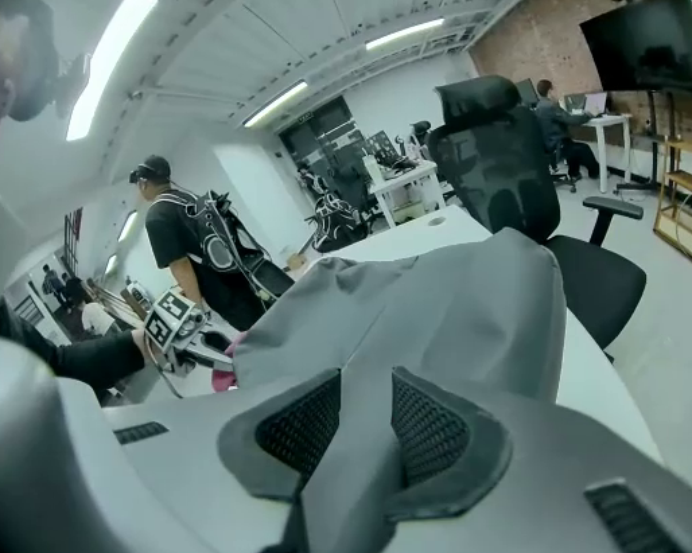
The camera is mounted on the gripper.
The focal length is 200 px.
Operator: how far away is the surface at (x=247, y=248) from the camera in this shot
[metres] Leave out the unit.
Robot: 1.11
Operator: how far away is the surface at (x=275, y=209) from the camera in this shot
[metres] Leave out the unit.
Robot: 3.72
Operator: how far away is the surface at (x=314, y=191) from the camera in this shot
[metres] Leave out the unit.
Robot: 5.02
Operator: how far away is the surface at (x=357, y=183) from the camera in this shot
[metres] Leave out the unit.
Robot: 2.06
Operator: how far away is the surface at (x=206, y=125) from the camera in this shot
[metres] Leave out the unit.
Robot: 2.54
